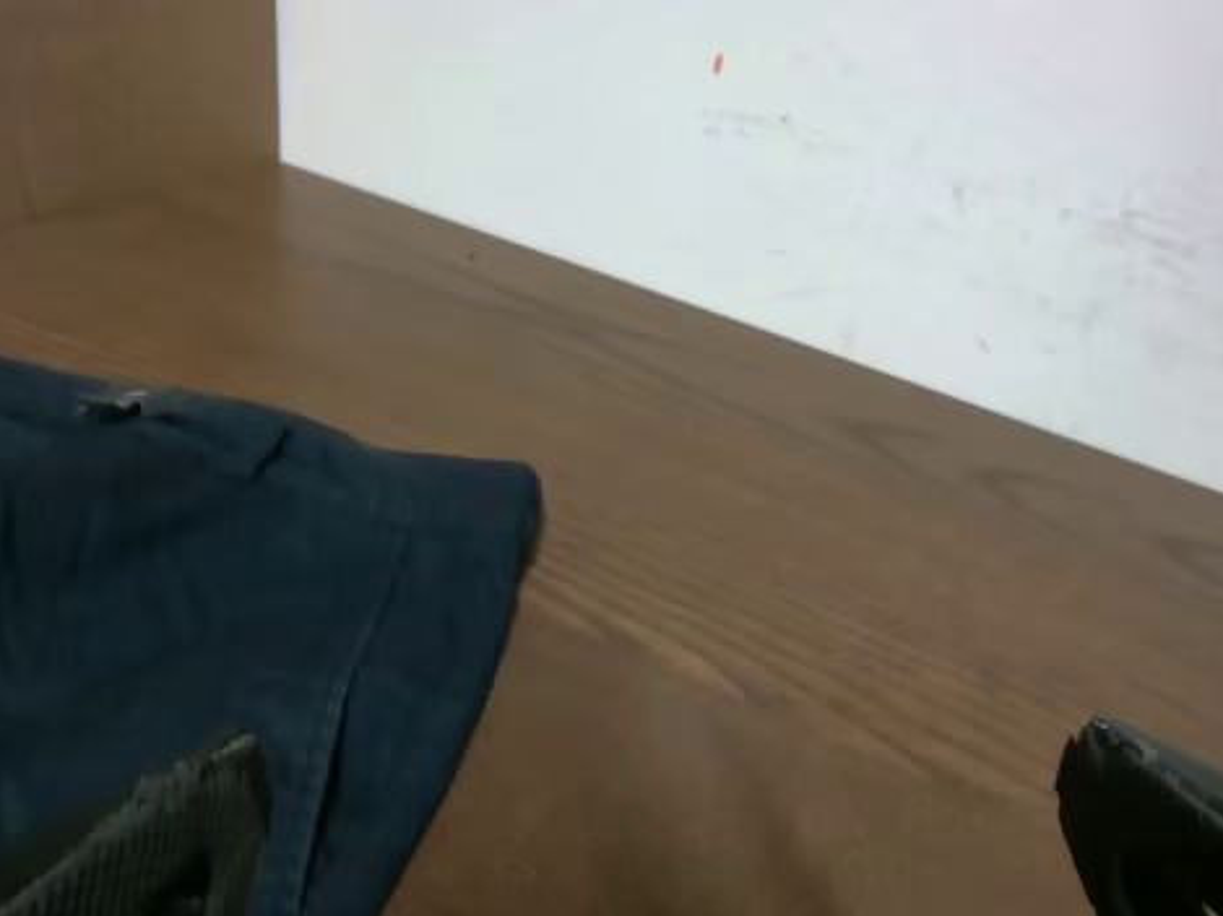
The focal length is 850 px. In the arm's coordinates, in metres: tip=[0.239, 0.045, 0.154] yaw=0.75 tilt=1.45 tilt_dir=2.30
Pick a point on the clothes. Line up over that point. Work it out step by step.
Clothes: pixel (63, 599)
Where the gripper would land: below the picture
Gap right in the picture ≈ -0.168 m
Gap up in the picture ≈ 0.144 m
Picture right, in the arm's axes = (cos(yaw), sin(yaw)) = (cos(0.75), sin(0.75)) = (0.732, 0.682)
Picture up, in the arm's axes = (-sin(yaw), cos(yaw)) = (-0.682, 0.732)
Move = gap right × picture right + gap up × picture up = -0.168 × (0.732, 0.682) + 0.144 × (-0.682, 0.732) = (-0.221, -0.009) m
Target = tip + move = (0.239, 0.045) + (-0.221, -0.009) = (0.018, 0.036) m
Distance to move = √((-0.221)² + (-0.009)²) = 0.221 m
Lined up already (within 0.02 m)? 0.221 ≥ 0.02, so no
